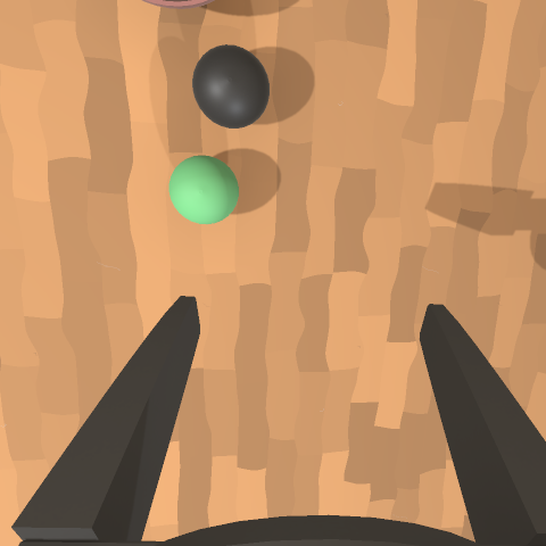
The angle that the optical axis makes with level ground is 75°.
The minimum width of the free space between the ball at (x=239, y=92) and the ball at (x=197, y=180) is 1.8 cm.
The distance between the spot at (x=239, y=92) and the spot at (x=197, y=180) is 5.0 cm.
